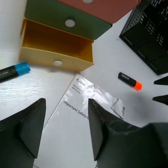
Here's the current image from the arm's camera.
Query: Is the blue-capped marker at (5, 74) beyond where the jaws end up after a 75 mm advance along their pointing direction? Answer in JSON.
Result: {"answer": true}
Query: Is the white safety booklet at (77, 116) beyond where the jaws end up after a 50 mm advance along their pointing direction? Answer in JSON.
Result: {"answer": true}
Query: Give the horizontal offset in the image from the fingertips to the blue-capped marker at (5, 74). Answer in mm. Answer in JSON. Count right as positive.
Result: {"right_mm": -144}
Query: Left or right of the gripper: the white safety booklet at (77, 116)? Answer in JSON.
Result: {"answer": "right"}
